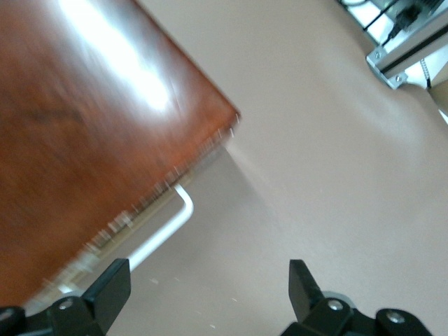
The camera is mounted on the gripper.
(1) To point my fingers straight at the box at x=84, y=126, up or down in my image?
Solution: up
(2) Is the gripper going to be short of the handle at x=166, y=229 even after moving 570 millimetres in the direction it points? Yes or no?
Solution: no
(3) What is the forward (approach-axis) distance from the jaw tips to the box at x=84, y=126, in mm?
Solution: 88 millimetres
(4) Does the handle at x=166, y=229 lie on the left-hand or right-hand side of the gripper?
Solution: left
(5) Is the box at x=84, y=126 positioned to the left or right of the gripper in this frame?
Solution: left
